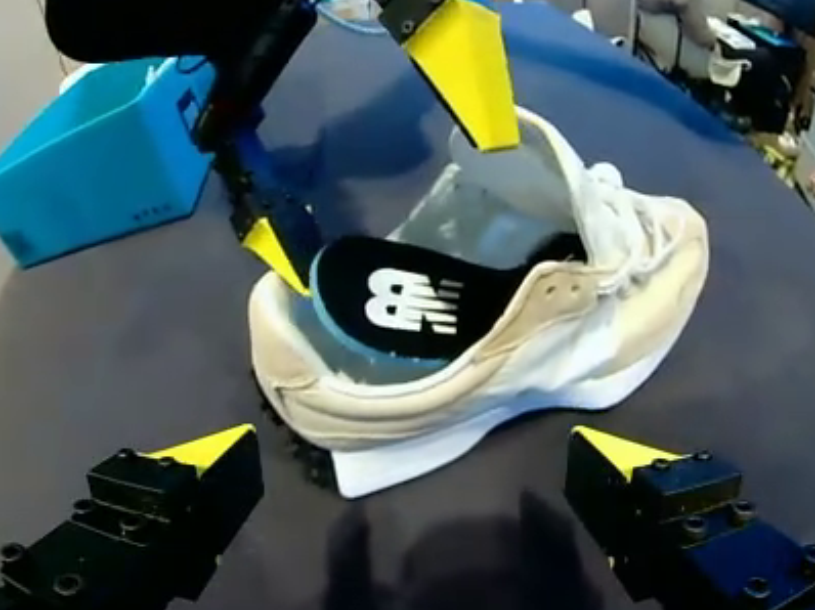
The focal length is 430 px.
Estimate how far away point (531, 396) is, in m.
0.193
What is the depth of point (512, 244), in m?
0.207
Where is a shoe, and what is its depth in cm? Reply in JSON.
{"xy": [580, 330], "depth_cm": 17.9}
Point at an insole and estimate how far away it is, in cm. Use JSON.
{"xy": [394, 299], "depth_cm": 16.3}
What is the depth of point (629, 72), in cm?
54.2
